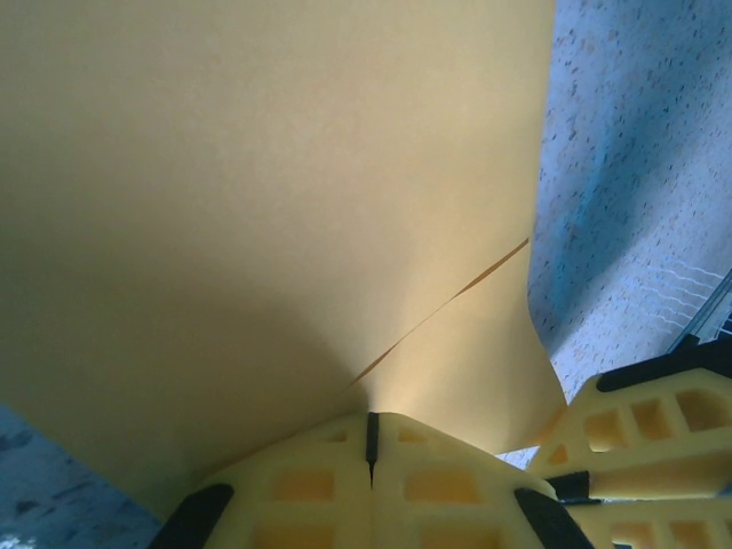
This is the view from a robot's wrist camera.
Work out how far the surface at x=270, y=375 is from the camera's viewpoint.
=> Maybe 70 mm.
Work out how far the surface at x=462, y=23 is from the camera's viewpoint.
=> Maybe 70 mm.
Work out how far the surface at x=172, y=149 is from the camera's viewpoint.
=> Maybe 48 mm.
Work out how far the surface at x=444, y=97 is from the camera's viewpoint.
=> Maybe 73 mm.
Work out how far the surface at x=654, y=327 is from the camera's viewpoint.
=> Maybe 282 mm.
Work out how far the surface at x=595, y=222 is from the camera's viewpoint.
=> Maybe 141 mm.
